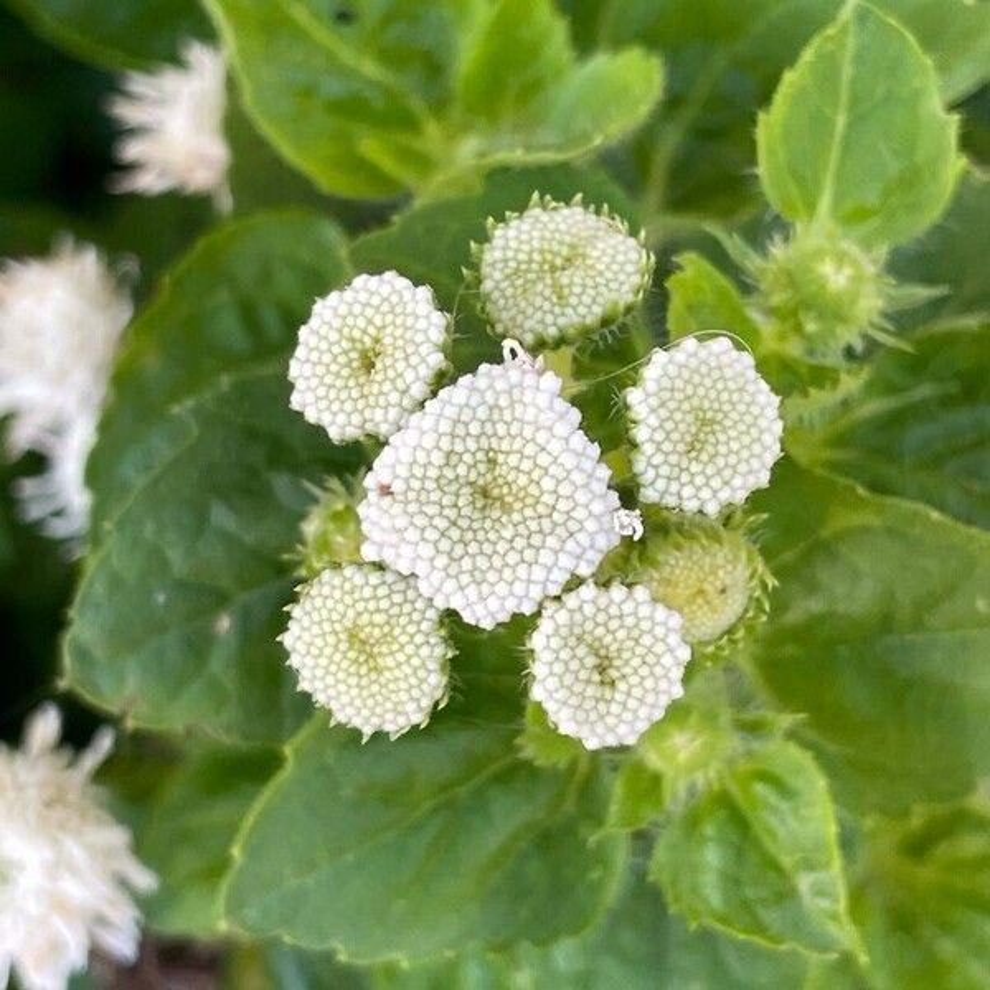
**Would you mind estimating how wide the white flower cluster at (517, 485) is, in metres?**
0.016 m

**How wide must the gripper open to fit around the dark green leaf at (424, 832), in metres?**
0.013 m

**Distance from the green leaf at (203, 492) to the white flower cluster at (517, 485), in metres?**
0.020 m

